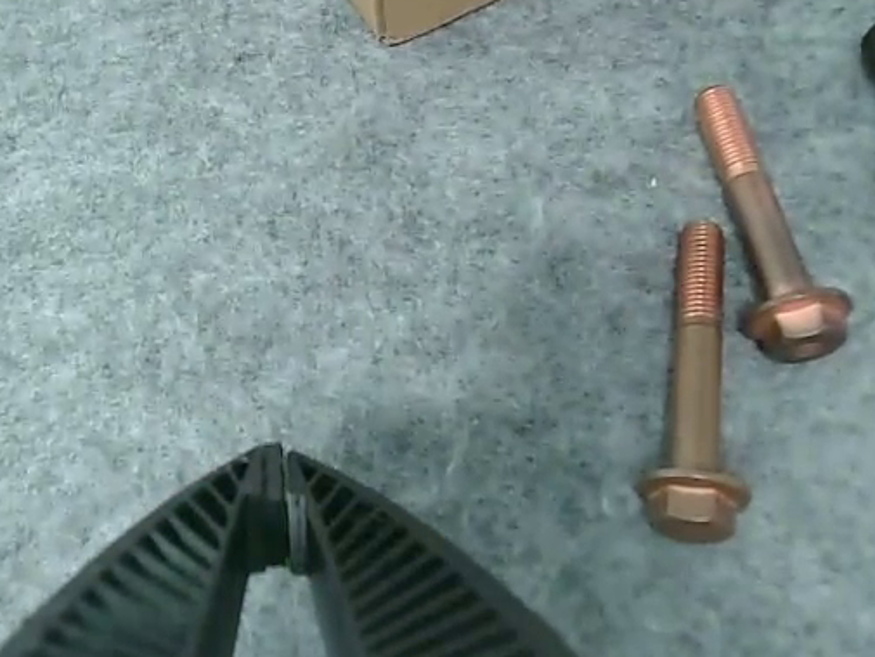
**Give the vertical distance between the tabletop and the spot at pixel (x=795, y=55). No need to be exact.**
0cm

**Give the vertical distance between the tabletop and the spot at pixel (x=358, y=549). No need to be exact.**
6cm

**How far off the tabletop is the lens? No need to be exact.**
17cm

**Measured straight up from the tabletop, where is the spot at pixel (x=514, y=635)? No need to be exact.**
8cm

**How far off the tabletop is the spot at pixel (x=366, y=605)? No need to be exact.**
7cm

